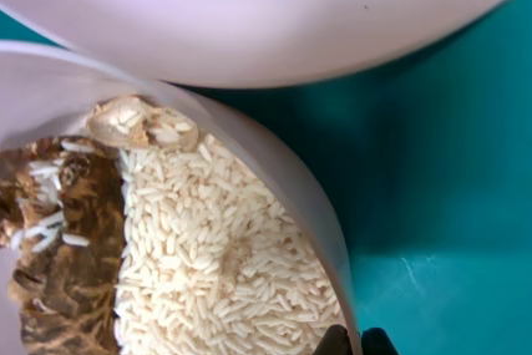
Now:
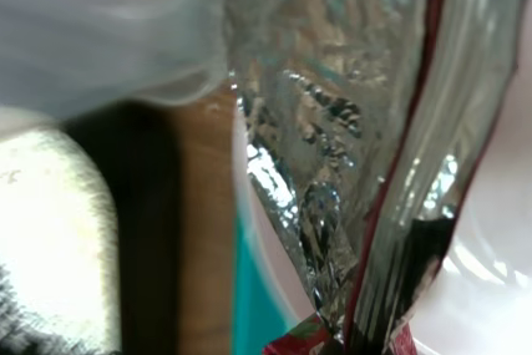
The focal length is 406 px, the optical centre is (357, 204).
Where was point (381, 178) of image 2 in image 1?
out of view
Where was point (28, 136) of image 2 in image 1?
out of view
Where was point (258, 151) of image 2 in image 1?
out of view
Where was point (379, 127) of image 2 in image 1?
out of view
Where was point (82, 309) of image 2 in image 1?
out of view
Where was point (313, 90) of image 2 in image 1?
out of view
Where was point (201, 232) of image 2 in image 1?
out of view
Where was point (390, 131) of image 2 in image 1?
out of view
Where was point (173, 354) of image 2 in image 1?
out of view
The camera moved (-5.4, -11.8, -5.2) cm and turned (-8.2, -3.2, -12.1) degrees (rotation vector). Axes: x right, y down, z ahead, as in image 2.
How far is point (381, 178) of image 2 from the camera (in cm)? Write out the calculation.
Match in image 1: out of view, so can't triangulate
Estimated depth ≈ 9.1 cm
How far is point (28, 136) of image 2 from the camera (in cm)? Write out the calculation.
Match in image 1: out of view, so can't triangulate
Estimated depth ≈ 15.4 cm
